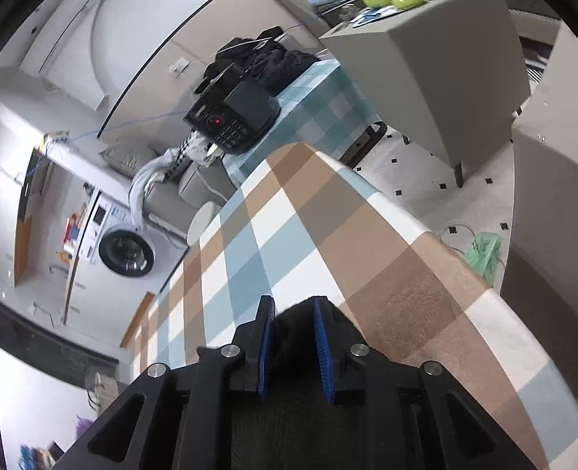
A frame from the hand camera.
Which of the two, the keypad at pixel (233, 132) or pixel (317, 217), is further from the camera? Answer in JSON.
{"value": "keypad at pixel (233, 132)"}
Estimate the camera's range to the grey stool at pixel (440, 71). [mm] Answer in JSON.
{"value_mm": 357}
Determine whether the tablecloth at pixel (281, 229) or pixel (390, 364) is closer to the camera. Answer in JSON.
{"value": "pixel (390, 364)"}
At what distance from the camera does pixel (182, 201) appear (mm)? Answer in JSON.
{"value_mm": 1589}
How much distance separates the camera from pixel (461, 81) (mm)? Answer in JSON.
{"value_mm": 373}
